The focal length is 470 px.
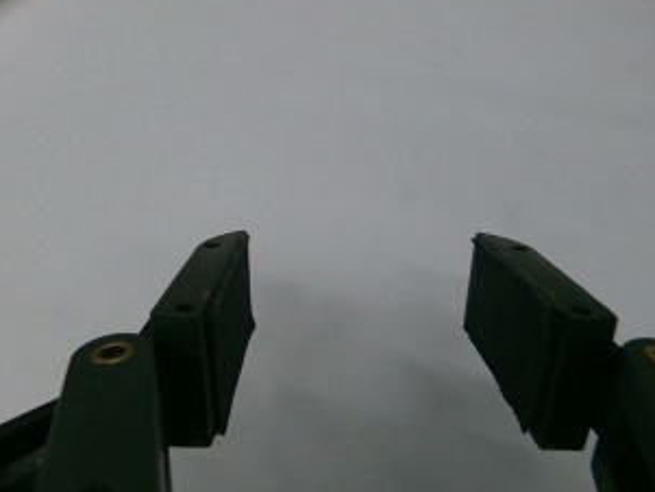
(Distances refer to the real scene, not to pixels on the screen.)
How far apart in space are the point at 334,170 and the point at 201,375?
0.356ft

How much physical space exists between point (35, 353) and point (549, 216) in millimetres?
158

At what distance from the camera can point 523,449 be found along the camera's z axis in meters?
0.110

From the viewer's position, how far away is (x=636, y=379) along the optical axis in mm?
63

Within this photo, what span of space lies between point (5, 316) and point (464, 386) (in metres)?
0.129

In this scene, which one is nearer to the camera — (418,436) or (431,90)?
(418,436)

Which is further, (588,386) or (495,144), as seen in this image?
(495,144)

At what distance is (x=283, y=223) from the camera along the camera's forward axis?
15.4 centimetres

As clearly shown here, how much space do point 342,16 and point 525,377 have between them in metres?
0.201

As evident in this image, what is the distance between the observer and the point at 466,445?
0.110 metres

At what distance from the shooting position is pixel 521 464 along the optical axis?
10.8cm

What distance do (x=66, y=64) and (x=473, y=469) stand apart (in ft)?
0.731

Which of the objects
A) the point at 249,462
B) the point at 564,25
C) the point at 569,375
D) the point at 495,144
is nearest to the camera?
the point at 569,375

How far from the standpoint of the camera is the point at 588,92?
19.0cm

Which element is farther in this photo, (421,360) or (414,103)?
(414,103)

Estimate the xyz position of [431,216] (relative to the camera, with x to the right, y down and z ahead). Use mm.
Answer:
(34, -9, 153)

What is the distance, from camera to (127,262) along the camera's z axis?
0.479 feet

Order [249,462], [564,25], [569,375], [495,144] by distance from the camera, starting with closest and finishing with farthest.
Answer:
[569,375]
[249,462]
[495,144]
[564,25]

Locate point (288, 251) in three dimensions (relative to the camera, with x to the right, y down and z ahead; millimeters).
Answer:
(-12, 2, 147)

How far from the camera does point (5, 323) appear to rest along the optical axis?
13.3cm

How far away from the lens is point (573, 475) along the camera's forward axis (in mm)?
106

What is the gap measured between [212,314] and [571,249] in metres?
0.117

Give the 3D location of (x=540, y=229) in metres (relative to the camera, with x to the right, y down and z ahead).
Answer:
(0.067, -0.005, 0.149)
